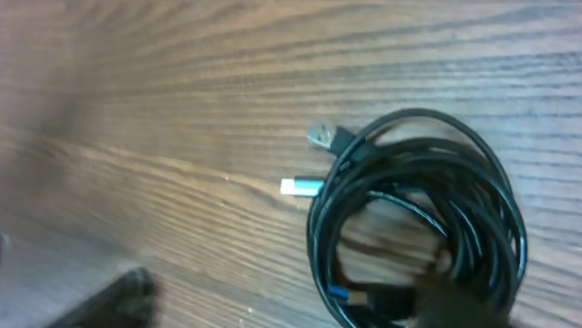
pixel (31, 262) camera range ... 12 in
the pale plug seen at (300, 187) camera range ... 9 in
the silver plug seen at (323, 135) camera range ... 8 in
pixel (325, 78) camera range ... 9 in
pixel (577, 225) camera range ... 7 in
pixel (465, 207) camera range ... 6 in
